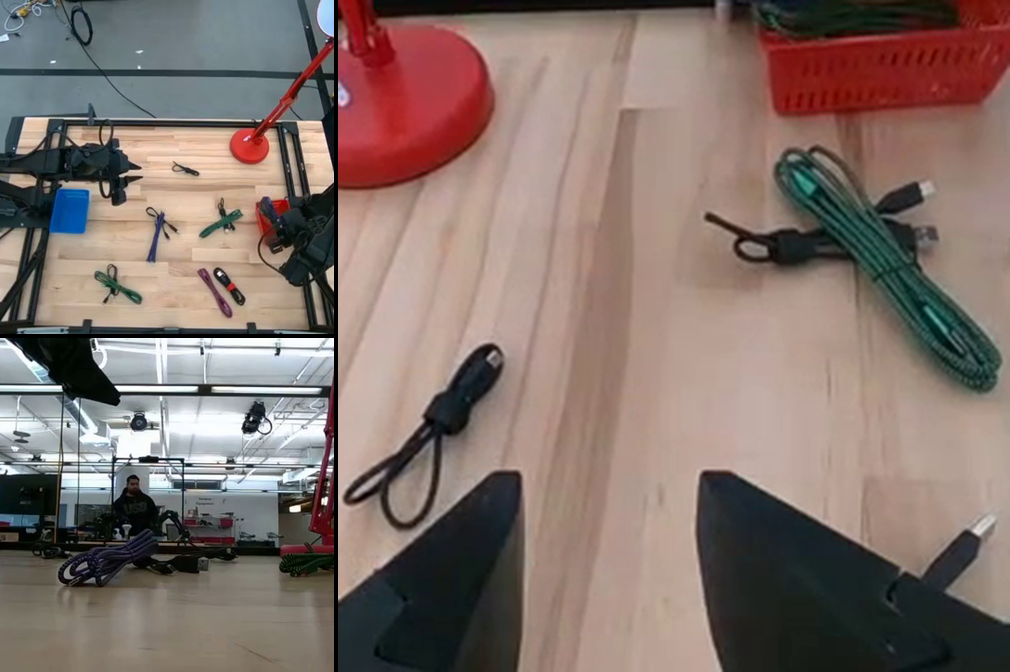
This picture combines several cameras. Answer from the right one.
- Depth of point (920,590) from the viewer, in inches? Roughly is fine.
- about 3in
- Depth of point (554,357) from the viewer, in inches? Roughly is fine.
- about 16in
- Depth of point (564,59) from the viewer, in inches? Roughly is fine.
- about 23in
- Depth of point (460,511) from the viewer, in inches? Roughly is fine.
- about 3in
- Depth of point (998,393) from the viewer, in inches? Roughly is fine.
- about 16in
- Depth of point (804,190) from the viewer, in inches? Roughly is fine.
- about 18in
